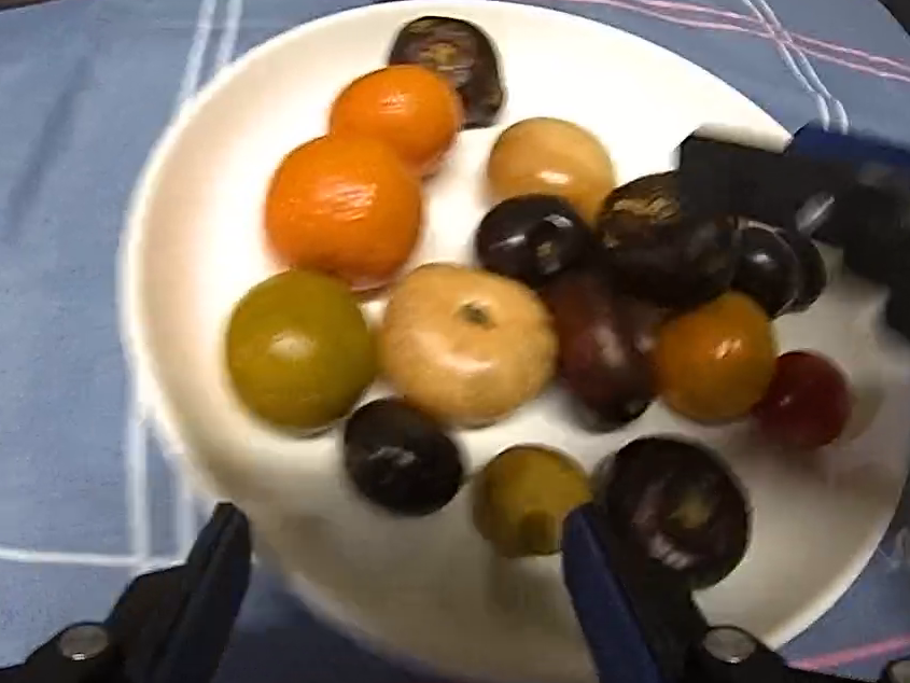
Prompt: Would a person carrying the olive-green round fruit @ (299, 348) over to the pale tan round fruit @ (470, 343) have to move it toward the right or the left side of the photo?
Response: Right.

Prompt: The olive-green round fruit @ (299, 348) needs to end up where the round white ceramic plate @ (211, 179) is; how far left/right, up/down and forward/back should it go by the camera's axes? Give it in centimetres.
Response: Left by 3.6 centimetres; up by 5.2 centimetres; forward by 4.5 centimetres.

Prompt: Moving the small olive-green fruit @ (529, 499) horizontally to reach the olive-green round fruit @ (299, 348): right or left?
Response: Left.

